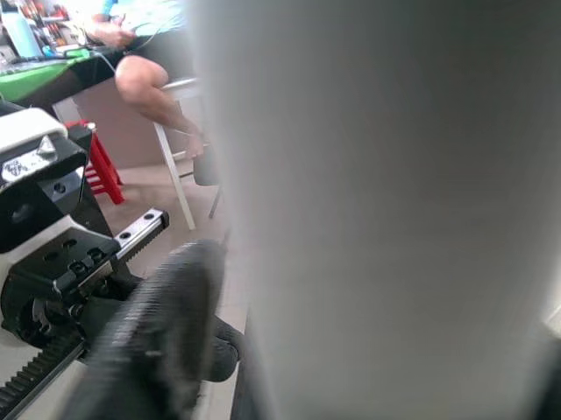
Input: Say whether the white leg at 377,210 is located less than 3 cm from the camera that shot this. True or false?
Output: false
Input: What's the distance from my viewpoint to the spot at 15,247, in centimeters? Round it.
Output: 15 cm
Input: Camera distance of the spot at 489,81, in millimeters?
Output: 39 mm
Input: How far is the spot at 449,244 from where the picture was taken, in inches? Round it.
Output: 2 in
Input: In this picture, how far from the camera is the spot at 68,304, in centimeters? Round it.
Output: 15 cm
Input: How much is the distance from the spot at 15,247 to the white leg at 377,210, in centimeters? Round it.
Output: 16 cm
